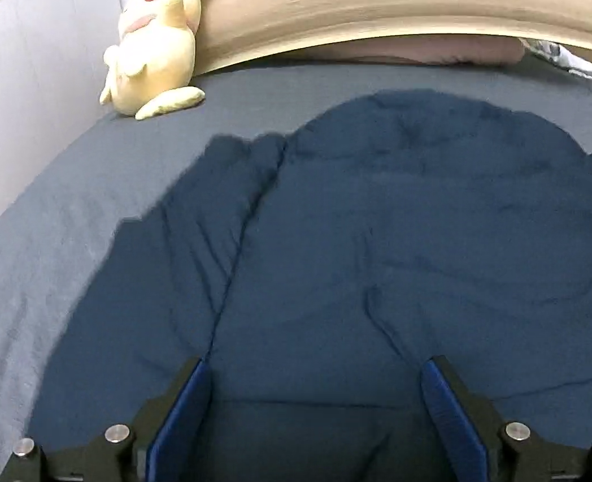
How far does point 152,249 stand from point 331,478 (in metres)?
0.16

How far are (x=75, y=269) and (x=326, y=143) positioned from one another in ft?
0.76

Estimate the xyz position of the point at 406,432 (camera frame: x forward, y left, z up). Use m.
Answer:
(0.101, -0.038, -0.065)

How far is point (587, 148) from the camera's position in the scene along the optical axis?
344 mm

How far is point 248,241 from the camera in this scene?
0.19 m

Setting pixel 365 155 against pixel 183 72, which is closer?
pixel 365 155

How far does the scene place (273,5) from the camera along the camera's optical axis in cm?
55.0

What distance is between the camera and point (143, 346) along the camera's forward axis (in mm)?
145

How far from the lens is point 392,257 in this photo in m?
0.16

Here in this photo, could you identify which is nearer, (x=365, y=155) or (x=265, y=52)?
(x=365, y=155)

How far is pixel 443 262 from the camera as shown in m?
0.15

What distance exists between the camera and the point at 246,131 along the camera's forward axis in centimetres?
41.1

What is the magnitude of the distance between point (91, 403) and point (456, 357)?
0.16 m

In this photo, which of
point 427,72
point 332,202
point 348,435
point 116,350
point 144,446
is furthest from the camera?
point 427,72

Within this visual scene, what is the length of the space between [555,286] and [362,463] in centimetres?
12.3

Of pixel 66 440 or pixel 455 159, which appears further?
pixel 455 159

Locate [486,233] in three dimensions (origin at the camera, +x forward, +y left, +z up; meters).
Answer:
(0.164, -0.101, 0.006)

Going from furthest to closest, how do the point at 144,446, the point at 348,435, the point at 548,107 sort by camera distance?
the point at 548,107, the point at 348,435, the point at 144,446

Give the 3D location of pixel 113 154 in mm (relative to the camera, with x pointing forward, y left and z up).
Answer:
(435, 261, 127)

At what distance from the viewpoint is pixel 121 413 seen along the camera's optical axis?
0.391 ft

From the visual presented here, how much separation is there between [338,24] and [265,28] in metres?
0.14

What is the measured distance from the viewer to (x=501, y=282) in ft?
0.46

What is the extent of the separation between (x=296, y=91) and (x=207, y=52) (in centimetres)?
25.4
